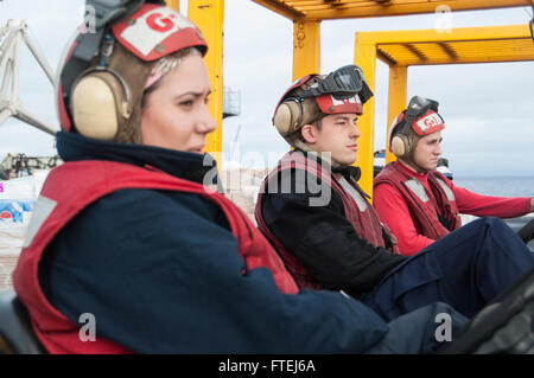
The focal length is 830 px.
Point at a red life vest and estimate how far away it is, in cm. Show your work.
Pixel: (80, 196)
Edge pixels: (18, 262), (243, 215)
Size in the image = √((243 - 18)² + (262 - 215)²) = 230 px
Physical size ≈ 36.9 cm
Distance = focal length × physical size / size in the image = 830 × 36.9 / 230 = 133.2 cm
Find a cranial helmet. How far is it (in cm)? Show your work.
Pixel: (319, 100)
Edge pixels: (273, 122), (364, 79)
Size in the image = √((364 - 273)² + (122 - 79)²) = 101 px
Physical size ≈ 25.5 cm
Distance = focal length × physical size / size in the image = 830 × 25.5 / 101 = 209.6 cm
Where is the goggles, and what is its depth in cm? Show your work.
Pixel: (341, 85)
Edge pixels: (299, 95), (366, 83)
Size in the image = √((366 - 299)² + (95 - 83)²) = 68 px
Physical size ≈ 17.1 cm
Distance = focal length × physical size / size in the image = 830 × 17.1 / 68 = 208.7 cm
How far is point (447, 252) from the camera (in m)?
1.750
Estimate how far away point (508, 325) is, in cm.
130.9
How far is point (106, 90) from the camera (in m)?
1.380
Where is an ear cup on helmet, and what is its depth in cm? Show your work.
Pixel: (99, 104)
Edge pixels: (99, 138), (100, 71)
Size in the image = √((100 - 99)² + (138 - 71)²) = 67 px
Physical size ≈ 11.1 cm
Distance = focal length × physical size / size in the image = 830 × 11.1 / 67 = 137.5 cm
